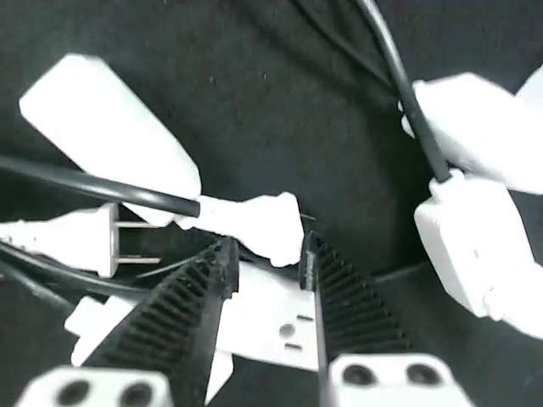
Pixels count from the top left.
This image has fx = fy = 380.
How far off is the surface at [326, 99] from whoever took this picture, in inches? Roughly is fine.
The distance from the camera to the surface at [326, 99] is 6 in.
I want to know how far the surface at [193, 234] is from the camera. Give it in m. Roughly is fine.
The surface at [193, 234] lies at roughly 0.15 m from the camera.
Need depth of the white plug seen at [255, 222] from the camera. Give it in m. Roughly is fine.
The depth of the white plug seen at [255, 222] is 0.13 m.
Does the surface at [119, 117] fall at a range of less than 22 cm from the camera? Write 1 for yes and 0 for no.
1
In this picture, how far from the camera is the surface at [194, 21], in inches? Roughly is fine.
The camera is separated from the surface at [194, 21] by 5 in.
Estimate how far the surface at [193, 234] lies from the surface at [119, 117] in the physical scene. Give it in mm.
A string stretched from the surface at [119, 117] to the surface at [193, 234] would measure 52 mm.
